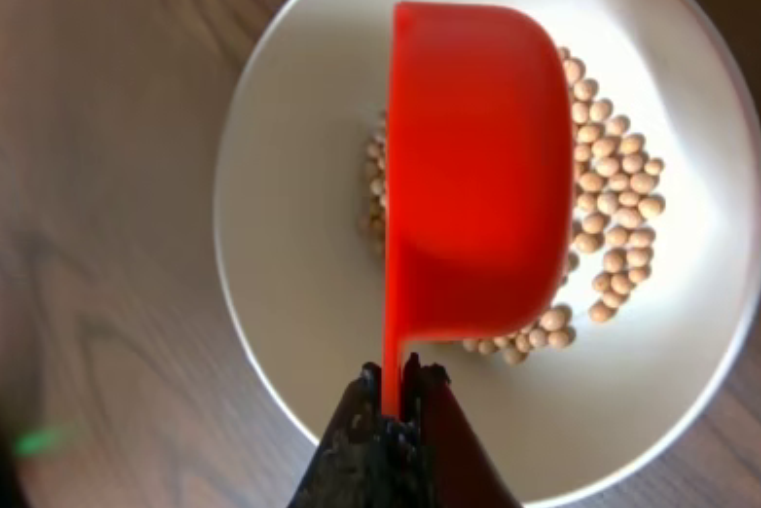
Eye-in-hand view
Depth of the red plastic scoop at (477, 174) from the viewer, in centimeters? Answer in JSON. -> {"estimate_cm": 9.2}
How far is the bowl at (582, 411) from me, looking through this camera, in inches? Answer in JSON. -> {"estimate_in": 7.4}
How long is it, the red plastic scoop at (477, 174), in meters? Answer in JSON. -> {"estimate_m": 0.054}
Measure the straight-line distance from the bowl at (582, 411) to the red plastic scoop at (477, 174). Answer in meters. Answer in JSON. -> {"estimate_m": 0.125}
